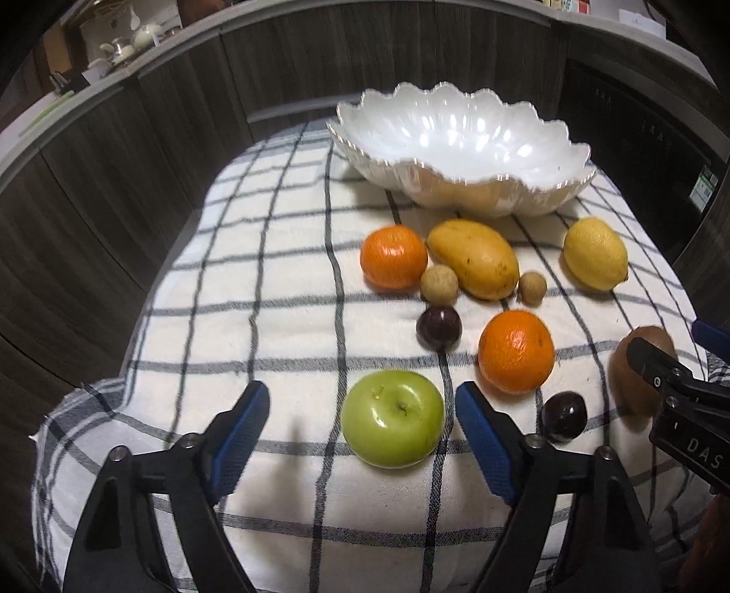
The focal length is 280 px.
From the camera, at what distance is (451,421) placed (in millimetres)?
141

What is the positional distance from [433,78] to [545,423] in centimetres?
86.0

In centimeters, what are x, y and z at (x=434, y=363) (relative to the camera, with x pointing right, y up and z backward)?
(4.3, -3.2, -16.2)

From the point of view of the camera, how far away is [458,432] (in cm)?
13.7

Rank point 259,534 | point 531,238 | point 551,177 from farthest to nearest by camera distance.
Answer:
point 551,177 > point 531,238 > point 259,534

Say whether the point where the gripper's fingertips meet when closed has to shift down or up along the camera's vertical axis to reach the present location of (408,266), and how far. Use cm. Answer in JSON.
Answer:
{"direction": "up", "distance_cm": 6.2}

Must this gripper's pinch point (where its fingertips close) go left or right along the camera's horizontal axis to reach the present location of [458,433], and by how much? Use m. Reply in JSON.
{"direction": "right", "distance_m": 0.053}

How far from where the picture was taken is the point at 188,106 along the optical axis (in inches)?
23.41

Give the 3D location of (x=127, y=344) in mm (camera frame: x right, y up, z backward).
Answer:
(-741, -108, -653)

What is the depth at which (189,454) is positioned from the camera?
60 mm

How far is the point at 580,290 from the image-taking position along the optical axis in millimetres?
179

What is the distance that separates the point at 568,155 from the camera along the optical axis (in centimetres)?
21.6

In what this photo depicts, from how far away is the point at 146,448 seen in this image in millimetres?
136

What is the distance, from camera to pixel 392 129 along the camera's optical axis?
30.3 cm

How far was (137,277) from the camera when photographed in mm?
704

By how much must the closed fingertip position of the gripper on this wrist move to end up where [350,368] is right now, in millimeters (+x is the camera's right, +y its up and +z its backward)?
(-7, 0, -35)

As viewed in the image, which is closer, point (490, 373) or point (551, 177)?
point (490, 373)

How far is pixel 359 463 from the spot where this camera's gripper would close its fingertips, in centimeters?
4.7

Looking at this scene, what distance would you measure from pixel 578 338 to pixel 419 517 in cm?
16.0

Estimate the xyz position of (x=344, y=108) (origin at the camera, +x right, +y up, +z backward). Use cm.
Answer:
(-2.0, 23.0, -25.8)

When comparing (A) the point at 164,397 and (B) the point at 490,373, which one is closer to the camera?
(B) the point at 490,373

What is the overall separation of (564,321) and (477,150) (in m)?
0.247

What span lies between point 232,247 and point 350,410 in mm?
198

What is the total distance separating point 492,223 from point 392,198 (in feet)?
0.322

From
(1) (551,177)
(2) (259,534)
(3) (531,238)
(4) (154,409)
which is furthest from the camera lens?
(1) (551,177)

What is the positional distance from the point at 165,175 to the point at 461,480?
1183 millimetres

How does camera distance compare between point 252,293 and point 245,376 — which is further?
point 252,293
